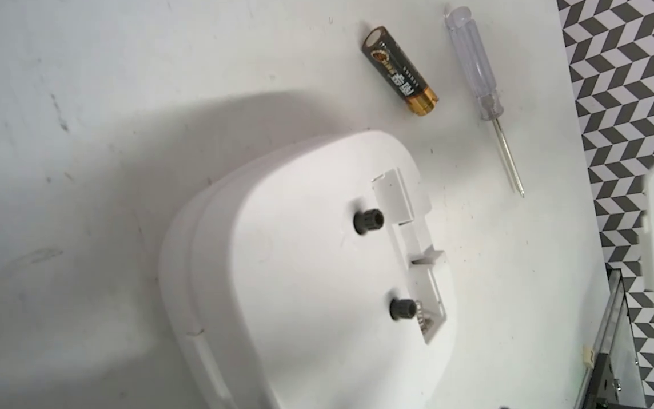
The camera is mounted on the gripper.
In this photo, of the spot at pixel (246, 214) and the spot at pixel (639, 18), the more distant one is the spot at pixel (639, 18).
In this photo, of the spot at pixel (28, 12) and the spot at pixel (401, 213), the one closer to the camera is the spot at pixel (28, 12).
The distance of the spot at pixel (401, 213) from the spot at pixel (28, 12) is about 11.9 centimeters.
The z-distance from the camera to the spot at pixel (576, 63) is 54.9 centimeters.
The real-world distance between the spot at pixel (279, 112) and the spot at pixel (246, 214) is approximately 6.6 centimeters.
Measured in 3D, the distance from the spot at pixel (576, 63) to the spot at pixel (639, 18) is 8.1 centimeters.
